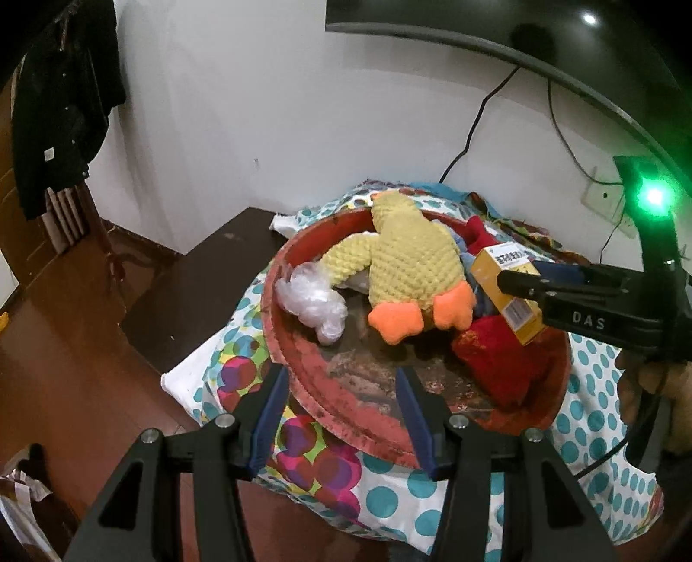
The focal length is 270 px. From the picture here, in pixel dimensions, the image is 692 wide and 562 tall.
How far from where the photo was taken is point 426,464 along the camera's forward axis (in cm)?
6.7

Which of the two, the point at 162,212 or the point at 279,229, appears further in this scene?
the point at 162,212

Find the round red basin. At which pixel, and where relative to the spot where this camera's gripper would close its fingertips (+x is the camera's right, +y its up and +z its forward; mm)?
[299, 389], offset (-29, -28, 44)

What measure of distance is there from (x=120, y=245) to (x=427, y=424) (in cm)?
191.6

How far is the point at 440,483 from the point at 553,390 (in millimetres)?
140

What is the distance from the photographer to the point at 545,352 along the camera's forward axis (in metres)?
0.194

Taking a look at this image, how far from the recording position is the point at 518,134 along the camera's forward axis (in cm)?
33.4

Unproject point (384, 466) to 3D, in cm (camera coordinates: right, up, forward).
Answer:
(3.3, -12.9, 17.2)

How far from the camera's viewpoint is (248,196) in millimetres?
721

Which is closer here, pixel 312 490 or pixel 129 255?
pixel 312 490

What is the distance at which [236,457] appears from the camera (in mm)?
63

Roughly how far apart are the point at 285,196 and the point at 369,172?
0.251 meters

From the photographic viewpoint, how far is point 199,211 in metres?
0.864

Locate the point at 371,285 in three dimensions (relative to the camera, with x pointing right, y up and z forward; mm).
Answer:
(28, 13, 249)

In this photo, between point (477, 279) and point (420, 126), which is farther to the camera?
point (420, 126)

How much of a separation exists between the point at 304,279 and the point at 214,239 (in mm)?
495

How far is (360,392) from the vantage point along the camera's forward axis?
21.6 cm

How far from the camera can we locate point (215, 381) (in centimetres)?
21.3
